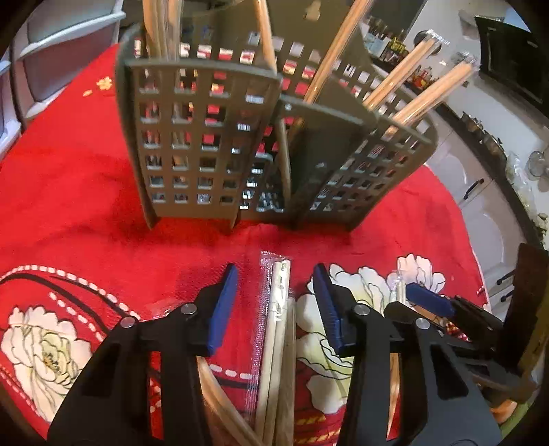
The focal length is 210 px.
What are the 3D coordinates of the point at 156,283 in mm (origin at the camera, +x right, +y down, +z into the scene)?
(-69, 38, 106)

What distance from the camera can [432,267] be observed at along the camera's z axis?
19.5cm

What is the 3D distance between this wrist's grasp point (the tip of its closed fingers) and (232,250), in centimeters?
3.1

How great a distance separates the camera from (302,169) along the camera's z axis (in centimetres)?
12.9

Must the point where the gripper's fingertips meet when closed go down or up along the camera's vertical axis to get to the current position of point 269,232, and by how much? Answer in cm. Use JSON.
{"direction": "up", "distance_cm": 2.5}

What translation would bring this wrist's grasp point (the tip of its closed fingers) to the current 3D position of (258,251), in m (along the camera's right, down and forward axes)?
(-0.010, -0.013, 0.008)

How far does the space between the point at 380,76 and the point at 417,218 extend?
0.180 meters

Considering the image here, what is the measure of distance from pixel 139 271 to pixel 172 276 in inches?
0.86

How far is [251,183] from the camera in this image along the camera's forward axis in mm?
121

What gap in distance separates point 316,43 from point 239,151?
98mm

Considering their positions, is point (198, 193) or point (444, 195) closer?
point (198, 193)

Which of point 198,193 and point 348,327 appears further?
point 198,193

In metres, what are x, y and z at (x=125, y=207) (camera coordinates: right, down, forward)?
(-0.105, -0.008, 0.123)

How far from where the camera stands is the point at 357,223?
0.580 feet

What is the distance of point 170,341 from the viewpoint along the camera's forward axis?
58mm

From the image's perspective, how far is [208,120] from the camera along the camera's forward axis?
82 mm

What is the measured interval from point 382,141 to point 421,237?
0.175m

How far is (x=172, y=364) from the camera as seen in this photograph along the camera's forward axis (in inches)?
1.92

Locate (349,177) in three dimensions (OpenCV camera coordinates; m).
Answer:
(0.048, -0.027, 0.127)

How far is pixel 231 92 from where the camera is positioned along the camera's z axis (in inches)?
2.73

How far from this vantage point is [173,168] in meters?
0.097

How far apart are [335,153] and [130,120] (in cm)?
10.2

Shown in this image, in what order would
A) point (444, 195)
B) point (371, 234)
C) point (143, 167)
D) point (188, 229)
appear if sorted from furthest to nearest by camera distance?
point (444, 195), point (371, 234), point (188, 229), point (143, 167)

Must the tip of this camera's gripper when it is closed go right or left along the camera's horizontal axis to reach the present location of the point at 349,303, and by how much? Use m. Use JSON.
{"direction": "right", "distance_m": 0.033}

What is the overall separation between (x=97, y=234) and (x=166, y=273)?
59mm

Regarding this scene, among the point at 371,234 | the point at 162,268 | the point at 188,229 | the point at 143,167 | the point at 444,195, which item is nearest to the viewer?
the point at 143,167

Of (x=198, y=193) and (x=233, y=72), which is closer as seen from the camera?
(x=233, y=72)
